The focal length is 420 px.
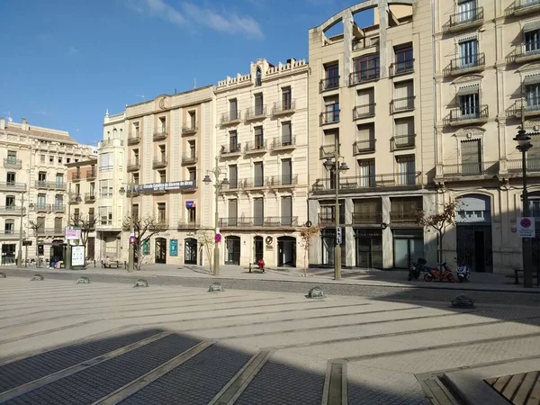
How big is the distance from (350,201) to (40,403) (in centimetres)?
2848

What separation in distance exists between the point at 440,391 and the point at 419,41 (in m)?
29.2

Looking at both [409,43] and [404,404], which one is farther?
[409,43]

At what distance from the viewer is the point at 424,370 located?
7.82 meters

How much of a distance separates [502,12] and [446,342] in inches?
1024

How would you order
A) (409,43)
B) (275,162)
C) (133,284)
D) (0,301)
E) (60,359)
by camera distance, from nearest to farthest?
1. (60,359)
2. (0,301)
3. (133,284)
4. (409,43)
5. (275,162)

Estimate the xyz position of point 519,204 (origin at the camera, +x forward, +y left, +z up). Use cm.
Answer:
(2614, -1541, -14)

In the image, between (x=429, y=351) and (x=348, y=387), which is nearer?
(x=348, y=387)

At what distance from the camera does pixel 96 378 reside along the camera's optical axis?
7539 millimetres

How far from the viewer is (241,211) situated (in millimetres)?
39000

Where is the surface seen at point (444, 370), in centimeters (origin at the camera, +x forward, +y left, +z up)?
(777, -319, -308)

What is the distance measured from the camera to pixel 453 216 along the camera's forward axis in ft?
79.2

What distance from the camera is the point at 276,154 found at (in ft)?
122

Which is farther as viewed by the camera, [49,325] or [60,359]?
[49,325]

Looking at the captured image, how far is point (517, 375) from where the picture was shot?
23.2 ft

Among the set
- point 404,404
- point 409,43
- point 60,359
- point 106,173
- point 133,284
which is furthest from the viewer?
point 106,173

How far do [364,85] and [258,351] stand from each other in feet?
91.3

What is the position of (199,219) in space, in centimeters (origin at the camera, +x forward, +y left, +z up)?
(4106, 685, -161)

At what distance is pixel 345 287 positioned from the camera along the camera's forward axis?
20328 mm

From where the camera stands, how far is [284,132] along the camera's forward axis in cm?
3709

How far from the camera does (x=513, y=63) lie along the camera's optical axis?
27.1 meters

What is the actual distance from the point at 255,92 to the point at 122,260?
75.3 feet

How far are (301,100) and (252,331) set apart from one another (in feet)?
91.0
